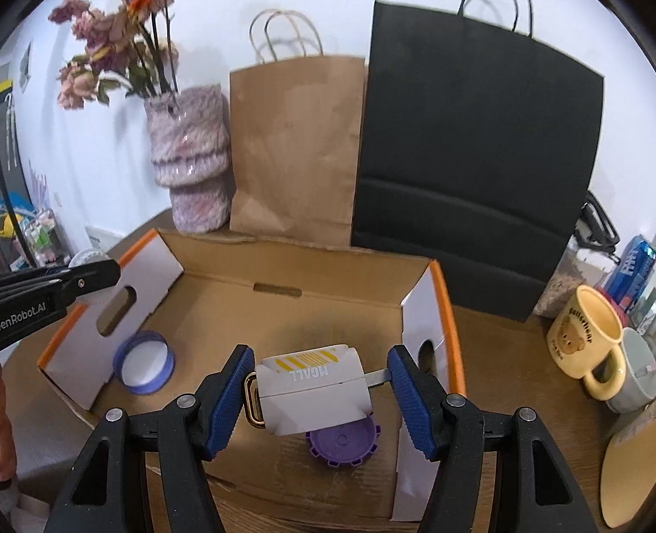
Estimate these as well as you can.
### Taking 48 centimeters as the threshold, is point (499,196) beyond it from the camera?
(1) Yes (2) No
(2) No

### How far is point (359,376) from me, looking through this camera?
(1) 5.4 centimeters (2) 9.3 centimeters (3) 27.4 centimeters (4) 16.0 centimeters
(2) 9.3 centimeters

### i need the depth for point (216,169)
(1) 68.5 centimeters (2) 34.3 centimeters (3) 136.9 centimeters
(2) 34.3 centimeters

